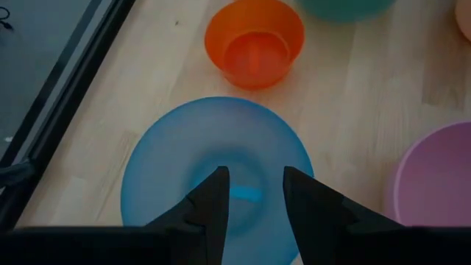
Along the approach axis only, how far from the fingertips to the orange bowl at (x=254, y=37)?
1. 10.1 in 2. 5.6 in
1.
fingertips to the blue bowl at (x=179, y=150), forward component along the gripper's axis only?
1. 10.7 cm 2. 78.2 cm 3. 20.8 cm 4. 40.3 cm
1.
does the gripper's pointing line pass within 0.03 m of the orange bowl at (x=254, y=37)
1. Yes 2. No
2.
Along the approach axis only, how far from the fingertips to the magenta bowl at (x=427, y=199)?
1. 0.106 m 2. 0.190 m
1.
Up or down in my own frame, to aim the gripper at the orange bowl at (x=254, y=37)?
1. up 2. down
1.
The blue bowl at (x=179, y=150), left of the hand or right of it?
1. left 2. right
1.
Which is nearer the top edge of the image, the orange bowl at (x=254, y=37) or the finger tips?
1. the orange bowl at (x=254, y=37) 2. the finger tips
1.
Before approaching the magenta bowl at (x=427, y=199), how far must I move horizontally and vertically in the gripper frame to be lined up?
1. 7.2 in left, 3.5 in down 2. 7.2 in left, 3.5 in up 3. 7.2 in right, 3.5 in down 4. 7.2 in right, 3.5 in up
3.
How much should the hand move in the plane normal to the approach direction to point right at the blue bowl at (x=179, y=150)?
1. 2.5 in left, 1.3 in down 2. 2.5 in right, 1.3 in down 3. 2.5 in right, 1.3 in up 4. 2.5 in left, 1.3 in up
1.
